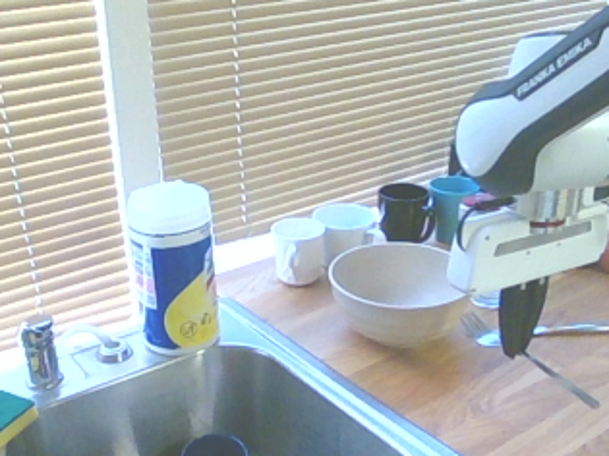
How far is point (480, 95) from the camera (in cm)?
65.4
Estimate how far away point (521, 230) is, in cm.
77.4
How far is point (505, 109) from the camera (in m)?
0.62
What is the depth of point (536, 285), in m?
0.82
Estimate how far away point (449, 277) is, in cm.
78.6
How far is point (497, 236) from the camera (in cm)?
76.2
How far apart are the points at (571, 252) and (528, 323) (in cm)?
8.9
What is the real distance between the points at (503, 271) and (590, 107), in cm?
27.3
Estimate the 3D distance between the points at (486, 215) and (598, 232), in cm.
15.6
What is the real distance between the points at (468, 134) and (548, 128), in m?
0.08
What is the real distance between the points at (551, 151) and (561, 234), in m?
0.22
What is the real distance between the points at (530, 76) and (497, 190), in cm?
10.4
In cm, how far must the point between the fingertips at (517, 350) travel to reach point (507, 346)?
1.2
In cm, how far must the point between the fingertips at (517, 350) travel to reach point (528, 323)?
4.0
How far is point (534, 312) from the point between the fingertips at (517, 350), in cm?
5.3
